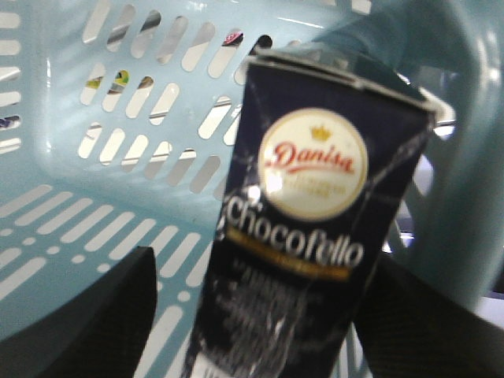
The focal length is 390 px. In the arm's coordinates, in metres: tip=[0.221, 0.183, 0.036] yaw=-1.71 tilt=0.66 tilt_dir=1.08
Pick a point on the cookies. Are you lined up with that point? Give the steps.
Cookies: at (311, 228)
Going straight down, the gripper lands at: (252, 272)
Error right in the image ≈ 0.028 m
Error up in the image ≈ 0.023 m
Image right, in the arm's axes = (cos(yaw), sin(yaw)) = (cos(-1.71), sin(-1.71)) = (-0.139, -0.990)
Image up, in the arm's axes = (-sin(yaw), cos(yaw)) = (0.990, -0.139)
Move = error right × image right + error up × image up = 0.028 × (-0.139, -0.990) + 0.023 × (0.990, -0.139) = (0.019, -0.031) m
Goal = tip + move = (0.221, 0.183) + (0.019, -0.031) = (0.240, 0.152) m
Length of the move = √(0.019² + (-0.031)²) = 0.036 m
Lined up (within 0.02 m)? 0.036 ≥ 0.02, so no
